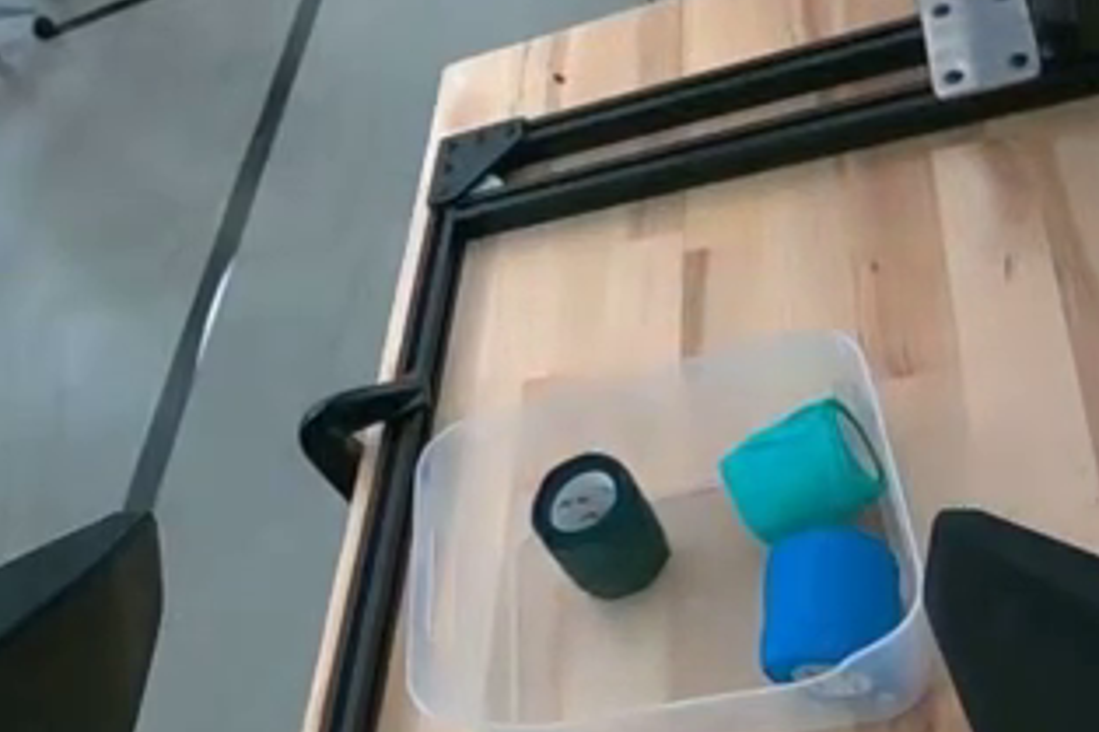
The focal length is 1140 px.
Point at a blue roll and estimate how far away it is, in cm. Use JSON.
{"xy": [831, 569], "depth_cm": 43.1}
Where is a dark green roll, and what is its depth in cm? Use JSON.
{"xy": [596, 523], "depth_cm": 46.7}
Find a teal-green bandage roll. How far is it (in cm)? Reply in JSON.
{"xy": [806, 478], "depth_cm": 45.3}
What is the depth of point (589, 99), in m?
0.728
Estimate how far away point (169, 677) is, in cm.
175.2
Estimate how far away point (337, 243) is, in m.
2.193
